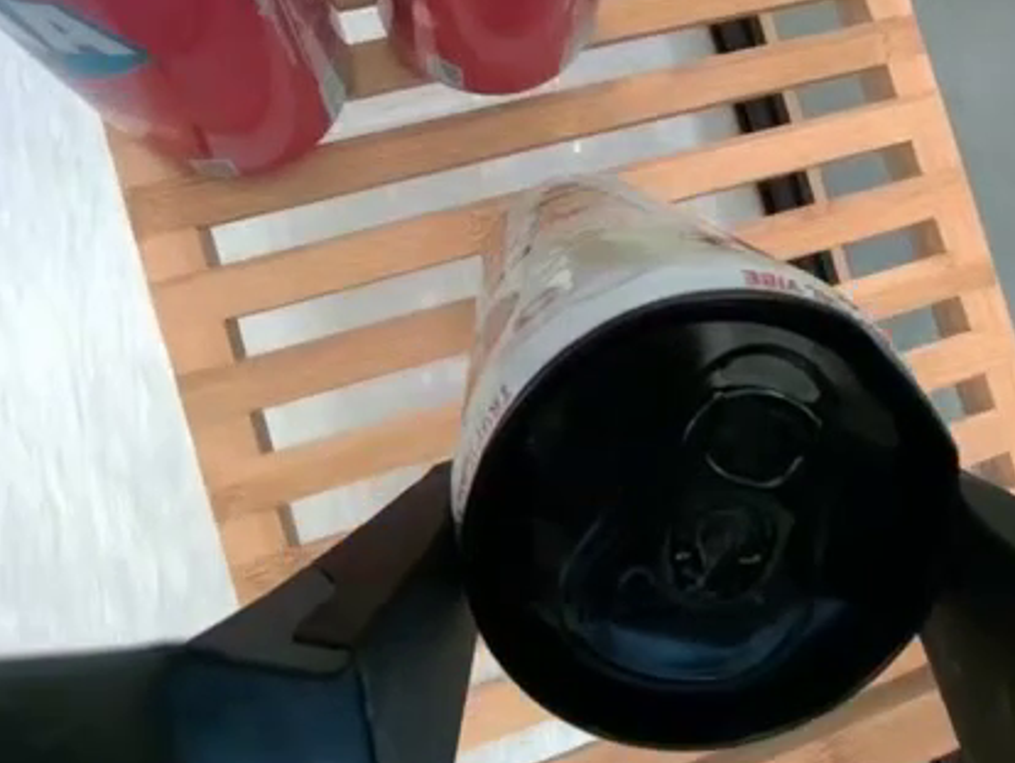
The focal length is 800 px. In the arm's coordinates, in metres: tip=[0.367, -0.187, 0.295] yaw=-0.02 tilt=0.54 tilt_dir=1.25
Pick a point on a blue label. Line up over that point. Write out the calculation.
Blue label: at (69, 42)
Going straight down, the gripper lands at: (691, 511)
Offset right in the picture ≈ -0.103 m
Offset up in the picture ≈ 0.081 m
Picture right, in the arm's axes = (cos(yaw), sin(yaw)) = (cos(-0.02), sin(-0.02)) = (1.000, -0.020)
Picture up, in the arm's axes = (-sin(yaw), cos(yaw)) = (0.020, 1.000)
Move = offset right × picture right + offset up × picture up = -0.103 × (1.000, -0.020) + 0.081 × (0.020, 1.000) = (-0.101, 0.083) m
New position = tip + move = (0.367, -0.187) + (-0.101, 0.083) = (0.266, -0.104) m
Length of the move = √((-0.101)² + 0.083²) = 0.131 m
Lined up before moving (within 0.02 m)? 0.131 ≥ 0.02, so no
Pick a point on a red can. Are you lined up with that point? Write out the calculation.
Red can: at (180, 23)
Going straight down, the gripper lands at: (691, 511)
Offset right in the picture ≈ -0.084 m
Offset up in the picture ≈ 0.085 m
Picture right, in the arm's axes = (cos(yaw), sin(yaw)) = (cos(-0.02), sin(-0.02)) = (1.000, -0.020)
Picture up, in the arm's axes = (-sin(yaw), cos(yaw)) = (0.020, 1.000)
Move = offset right × picture right + offset up × picture up = -0.084 × (1.000, -0.020) + 0.085 × (0.020, 1.000) = (-0.082, 0.087) m
New position = tip + move = (0.367, -0.187) + (-0.082, 0.087) = (0.285, -0.100) m
Length of the move = √((-0.082)² + 0.087²) = 0.120 m
Lined up (within 0.02 m)? 0.120 ≥ 0.02, so no
